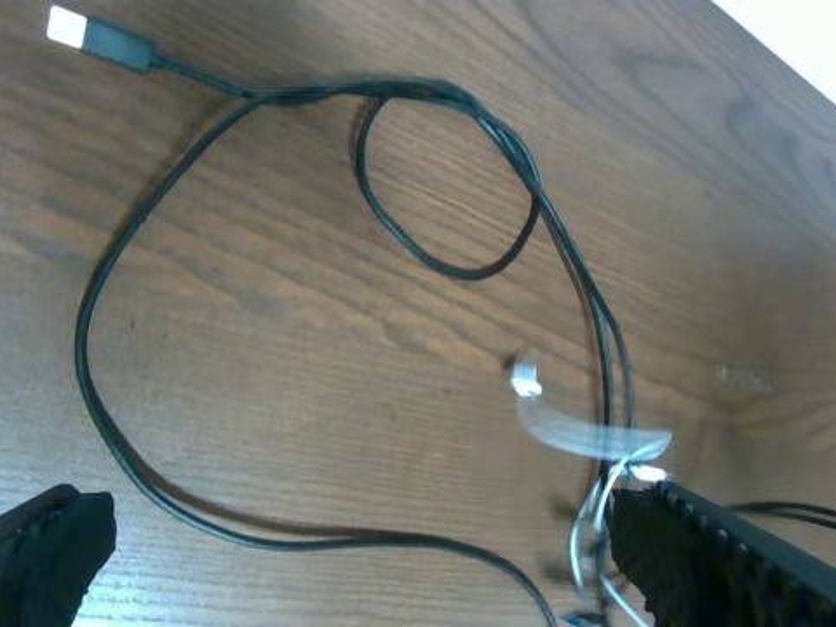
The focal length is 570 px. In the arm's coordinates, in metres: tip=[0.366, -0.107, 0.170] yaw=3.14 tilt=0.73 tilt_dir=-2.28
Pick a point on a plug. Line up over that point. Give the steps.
Plug: pixel (107, 42)
Where the gripper would land: (161, 416)
Error right in the picture ≈ -0.029 m
Error up in the picture ≈ 0.162 m
Picture right, in the arm's axes = (cos(yaw), sin(yaw)) = (cos(3.14), sin(3.14)) = (-1.000, 0.002)
Picture up, in the arm's axes = (-sin(yaw), cos(yaw)) = (-0.002, -1.000)
Move = error right · picture right + error up · picture up = -0.029 · (-1.000, 0.002) + 0.162 · (-0.002, -1.000) = (0.029, -0.162) m
Goal = tip + move = (0.366, -0.107) + (0.029, -0.162) = (0.395, -0.269) m
Distance to move = √(0.029² + (-0.162)²) = 0.165 m
Lined up before moving (within 0.02 m)? 0.165 ≥ 0.02, so no
